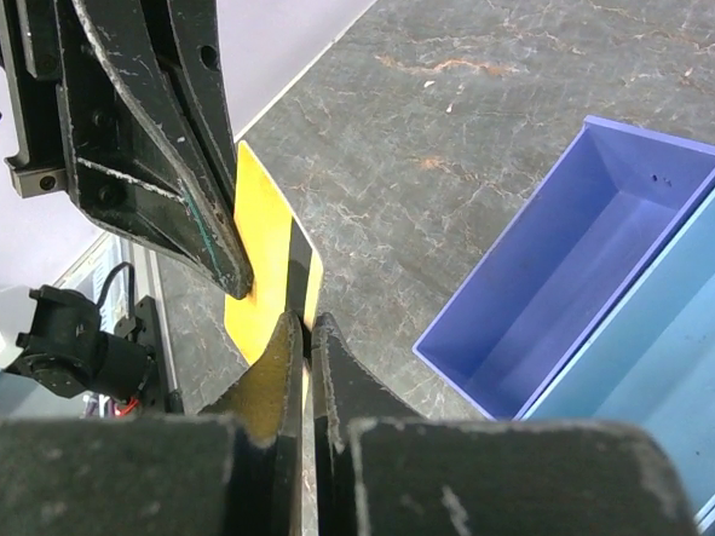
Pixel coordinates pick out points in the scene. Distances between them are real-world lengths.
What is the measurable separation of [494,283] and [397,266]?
4.91 inches

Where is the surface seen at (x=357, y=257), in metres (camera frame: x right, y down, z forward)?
(-0.001, -0.010, 0.465)

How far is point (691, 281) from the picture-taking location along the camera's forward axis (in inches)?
11.34

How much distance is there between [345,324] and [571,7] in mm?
325

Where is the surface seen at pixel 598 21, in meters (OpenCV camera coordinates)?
(0.189, -0.195, 0.425)

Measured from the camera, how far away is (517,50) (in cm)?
46.1

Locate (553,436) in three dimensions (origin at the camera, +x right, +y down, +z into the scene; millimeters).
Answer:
(12, 11, 34)

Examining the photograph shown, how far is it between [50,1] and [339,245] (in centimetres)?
34.5

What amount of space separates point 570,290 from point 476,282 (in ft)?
0.238

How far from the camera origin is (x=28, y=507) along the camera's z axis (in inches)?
1.14

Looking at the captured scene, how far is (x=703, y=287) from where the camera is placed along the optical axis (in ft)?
0.992

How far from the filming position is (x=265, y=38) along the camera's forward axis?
2.163ft

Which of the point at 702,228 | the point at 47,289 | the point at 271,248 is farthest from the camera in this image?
the point at 47,289

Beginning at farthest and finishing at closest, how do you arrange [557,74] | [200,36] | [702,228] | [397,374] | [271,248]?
1. [557,74]
2. [397,374]
3. [702,228]
4. [200,36]
5. [271,248]

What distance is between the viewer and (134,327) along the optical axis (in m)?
0.600

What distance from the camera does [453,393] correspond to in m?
0.362

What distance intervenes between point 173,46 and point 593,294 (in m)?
0.278

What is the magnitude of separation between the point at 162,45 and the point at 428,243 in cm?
29.0

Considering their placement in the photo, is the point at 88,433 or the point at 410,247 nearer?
the point at 88,433

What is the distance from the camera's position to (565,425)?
0.115 ft

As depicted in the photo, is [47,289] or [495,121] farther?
[47,289]

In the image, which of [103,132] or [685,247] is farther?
[685,247]

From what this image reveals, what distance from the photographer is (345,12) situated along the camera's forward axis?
26.27 inches
